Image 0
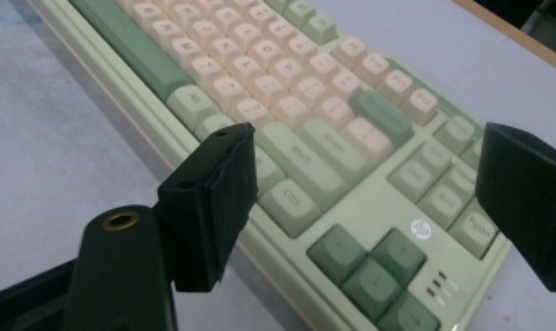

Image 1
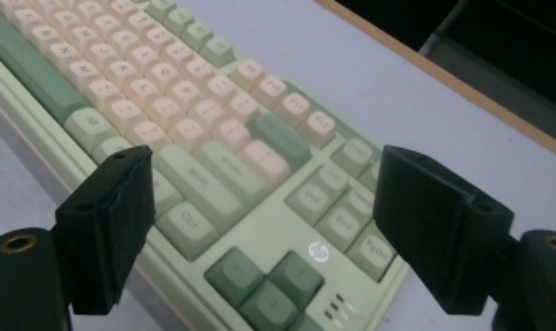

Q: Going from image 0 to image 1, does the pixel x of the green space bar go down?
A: Yes
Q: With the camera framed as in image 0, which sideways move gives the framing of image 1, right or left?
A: Right
